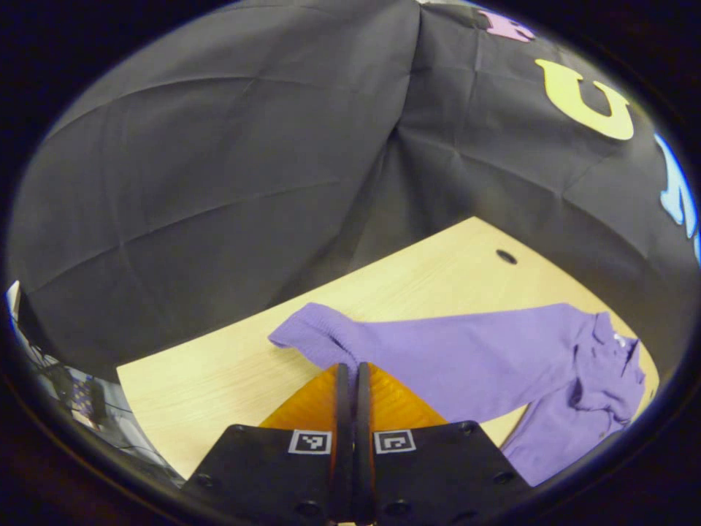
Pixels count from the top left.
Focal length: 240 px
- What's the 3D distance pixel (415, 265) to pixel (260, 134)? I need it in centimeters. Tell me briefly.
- About 49.4 centimetres, straight-line.
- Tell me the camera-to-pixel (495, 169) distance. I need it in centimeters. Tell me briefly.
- 54.0 centimetres or so.
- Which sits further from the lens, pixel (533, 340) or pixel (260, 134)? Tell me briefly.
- Pixel (260, 134) sits farther back.
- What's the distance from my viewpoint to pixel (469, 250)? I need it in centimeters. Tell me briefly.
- The camera is 42.7 centimetres from pixel (469, 250).
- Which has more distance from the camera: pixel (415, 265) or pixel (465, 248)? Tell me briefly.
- Probably pixel (465, 248).
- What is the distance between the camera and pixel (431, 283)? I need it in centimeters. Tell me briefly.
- Somewhere near 31.8 centimetres.
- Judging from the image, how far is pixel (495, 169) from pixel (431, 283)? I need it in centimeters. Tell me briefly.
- Looks like 51.4 centimetres.
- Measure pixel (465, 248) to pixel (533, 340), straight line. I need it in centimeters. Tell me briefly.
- Just about 25.0 centimetres.
